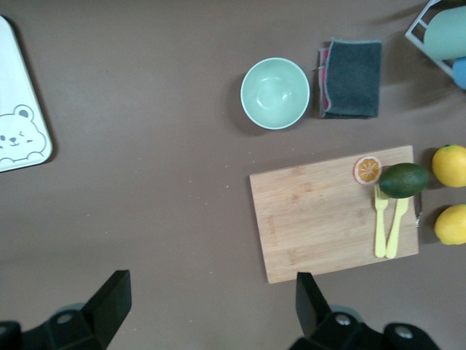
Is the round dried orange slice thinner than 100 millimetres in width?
yes

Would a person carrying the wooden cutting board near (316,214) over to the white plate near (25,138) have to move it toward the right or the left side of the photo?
left

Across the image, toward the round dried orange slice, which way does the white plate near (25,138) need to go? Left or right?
right

